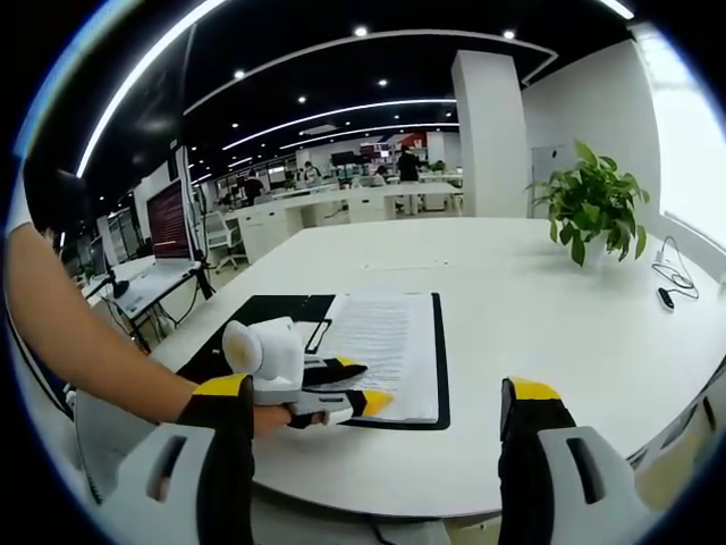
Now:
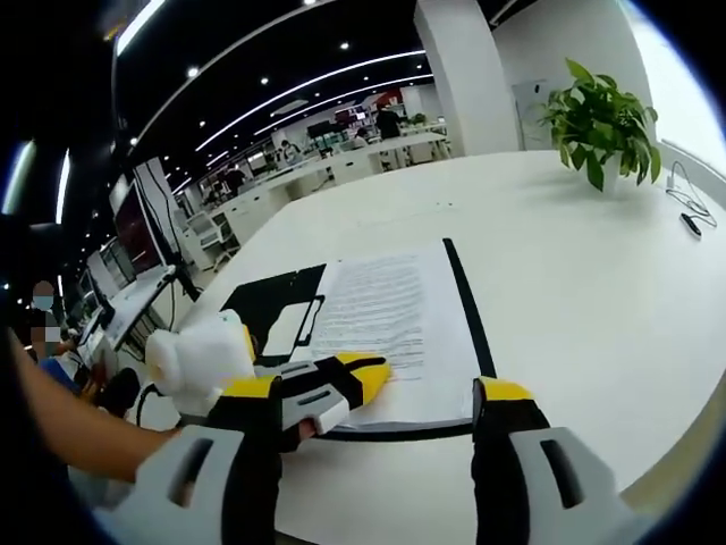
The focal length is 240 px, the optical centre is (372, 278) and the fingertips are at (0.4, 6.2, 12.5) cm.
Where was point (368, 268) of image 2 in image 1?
[368, 306]
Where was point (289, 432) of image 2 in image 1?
[305, 416]
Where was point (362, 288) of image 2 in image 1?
[362, 320]
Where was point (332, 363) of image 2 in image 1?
[336, 364]
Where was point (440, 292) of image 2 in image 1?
[421, 335]
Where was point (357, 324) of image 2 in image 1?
[355, 345]
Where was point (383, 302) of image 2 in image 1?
[377, 334]
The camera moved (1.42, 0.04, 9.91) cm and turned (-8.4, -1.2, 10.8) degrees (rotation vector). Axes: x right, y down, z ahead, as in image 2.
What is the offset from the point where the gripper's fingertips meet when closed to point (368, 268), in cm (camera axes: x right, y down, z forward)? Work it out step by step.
In image 1: (368, 306)
Lens distortion: small
Without the rotation = (368, 306) rotated by (8.4, 1.2, -10.8) degrees = (375, 271)
Disparity in x = 375 - 368 = 7 px, too small to triangulate
Depth by eye ~ 38.4 cm
Right of the camera = (x - centre x) * depth / focal length = (368 - 372) * 38.4 / 240 = -0.6 cm
Down from the camera = (y - centre y) * depth / focal length = (268 - 278) * 38.4 / 240 = -1.6 cm
Offset = (right, down, depth) - fingertips = (-0.6, -1.6, 38.4) - (0.4, 6.2, 12.5) = (-1.0, -7.8, 25.9) cm
Would the fingertips close on that exact spot? no
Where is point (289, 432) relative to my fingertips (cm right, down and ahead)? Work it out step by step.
In image 1: (305, 416)
Lens distortion: too large to triangulate
Depth by eye ~ 13.2 cm
Right of the camera ~ -5.6 cm
Down from the camera ~ 10.5 cm
Offset = (right, down, depth) - fingertips = (-5.6, 10.5, 13.2) - (0.4, 6.2, 12.5) = (-6.0, 4.3, 0.7) cm
Would the fingertips close on that exact spot? no
